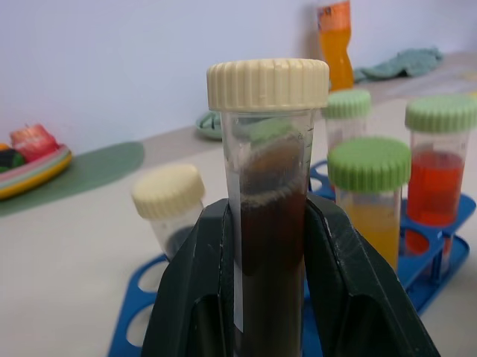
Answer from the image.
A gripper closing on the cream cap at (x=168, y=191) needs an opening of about 33 millimetres.
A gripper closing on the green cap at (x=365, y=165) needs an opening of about 33 millimetres.
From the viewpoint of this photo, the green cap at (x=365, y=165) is 122 millimetres away.
